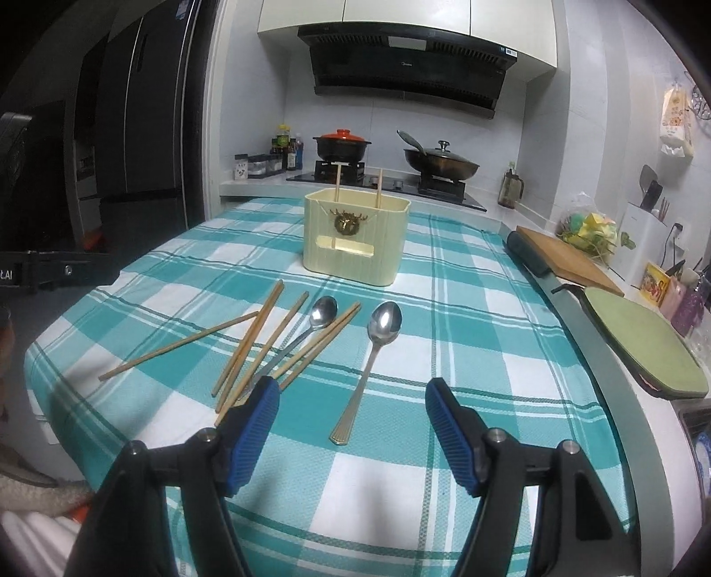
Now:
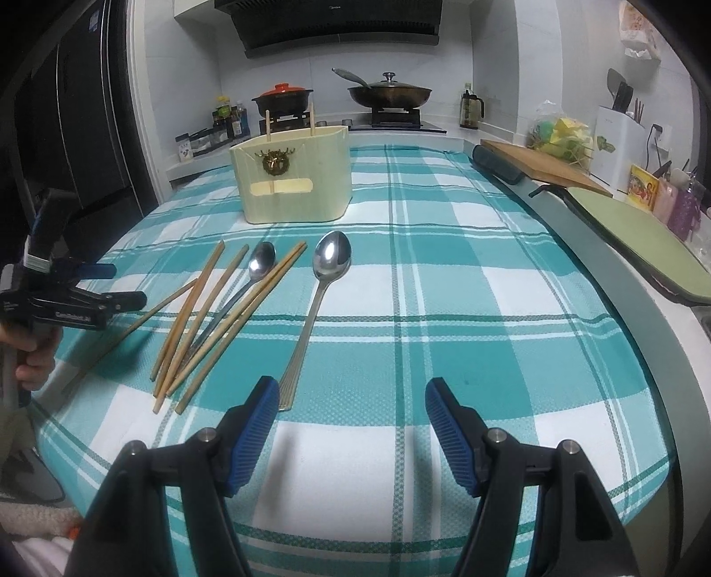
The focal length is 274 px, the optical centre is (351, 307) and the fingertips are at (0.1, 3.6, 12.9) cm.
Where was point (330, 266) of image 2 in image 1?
[384, 332]
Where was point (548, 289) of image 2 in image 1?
[552, 377]
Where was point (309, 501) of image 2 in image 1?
[352, 516]
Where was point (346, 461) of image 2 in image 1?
[386, 489]
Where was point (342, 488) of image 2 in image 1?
[382, 508]
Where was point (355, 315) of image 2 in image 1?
[401, 378]
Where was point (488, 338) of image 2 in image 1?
[499, 412]
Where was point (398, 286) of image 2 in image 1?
[436, 359]
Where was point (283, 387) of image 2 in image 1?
[340, 426]
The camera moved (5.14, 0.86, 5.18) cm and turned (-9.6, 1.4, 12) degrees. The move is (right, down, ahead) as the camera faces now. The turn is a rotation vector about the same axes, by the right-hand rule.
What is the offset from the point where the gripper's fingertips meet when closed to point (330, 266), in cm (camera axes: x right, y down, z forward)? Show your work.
Same point in image 1: (384, 332)
Lens distortion: small
Without the rotation = (384, 332) rotated by (9.6, -1.4, -12) degrees = (377, 280)
Disparity in x = 377 - 330 = 47 px
Pixels from centre = 377 - 351 = 26 px
Depth = (focal length * move right - pixels from centre * move ahead) / disparity = (274 * 5.14 - 26 * 5.18) / 47 = (1408.36 - 134.68) / 47 = 1273.68 / 47 = 27.1 cm
Right of the camera = (x - centre x) * depth / focal length = (330 - 351) * 27.1 / 274 = -2.1 cm
Down from the camera = (y - centre y) * depth / focal length = (266 - 307) * 27.1 / 274 = -4.1 cm
Offset = (right, down, depth) - fingertips = (-2.1, -4.1, 27.1) - (0.1, 3.6, 12.9) = (-2.2, -7.7, 14.2) cm
Between the fingers? no
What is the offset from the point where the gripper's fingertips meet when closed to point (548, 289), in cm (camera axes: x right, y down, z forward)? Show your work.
Same point in image 1: (552, 377)
Lens distortion: too large to triangulate
Depth ≈ 24.0 cm
Right of the camera ≈ 21.4 cm
Down from the camera ≈ -2.0 cm
Offset = (right, down, depth) - fingertips = (21.4, -2.0, 24.0) - (0.1, 3.6, 12.9) = (21.3, -5.6, 11.1) cm
Between the fingers? no
